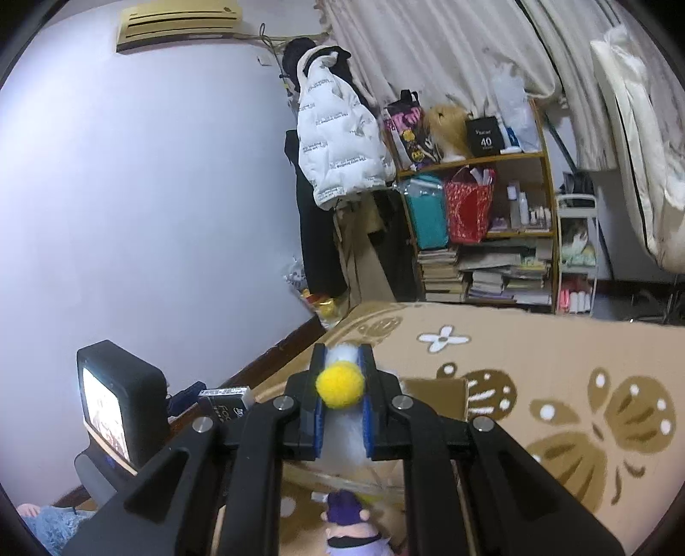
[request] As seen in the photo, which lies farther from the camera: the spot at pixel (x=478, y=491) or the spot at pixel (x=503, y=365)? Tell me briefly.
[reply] the spot at pixel (x=503, y=365)
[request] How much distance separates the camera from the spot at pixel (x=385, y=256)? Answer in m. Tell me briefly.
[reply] Somewhere near 1.275 m.
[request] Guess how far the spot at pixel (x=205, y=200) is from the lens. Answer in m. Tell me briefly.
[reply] I'd say 1.059 m.
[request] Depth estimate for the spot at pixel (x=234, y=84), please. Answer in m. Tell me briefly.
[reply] About 1.052 m.
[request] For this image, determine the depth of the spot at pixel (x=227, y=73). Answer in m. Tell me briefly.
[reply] Estimated at 1.006 m.
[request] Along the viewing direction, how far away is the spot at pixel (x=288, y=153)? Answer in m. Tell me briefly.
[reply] 1.083 m or so.
